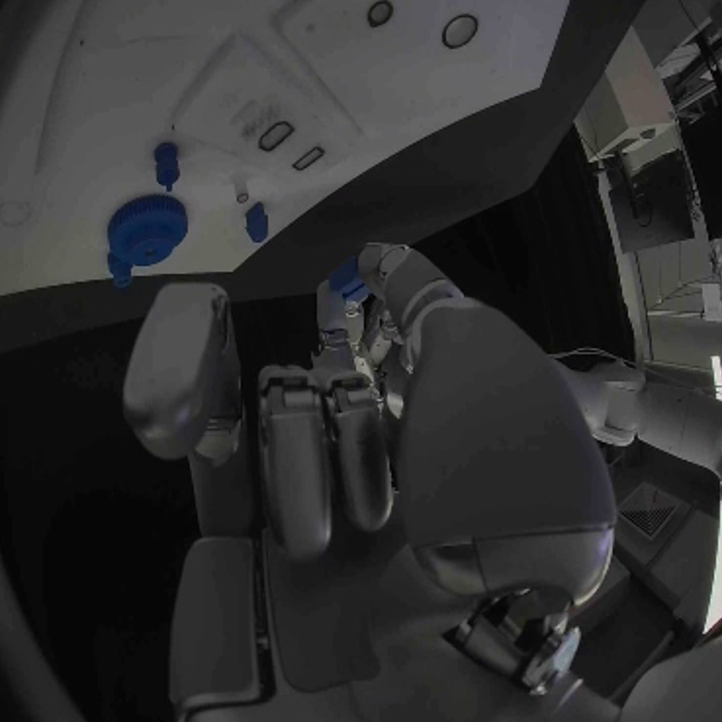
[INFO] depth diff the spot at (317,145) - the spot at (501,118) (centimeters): -3
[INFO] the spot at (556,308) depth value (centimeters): 106
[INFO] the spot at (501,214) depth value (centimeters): 112
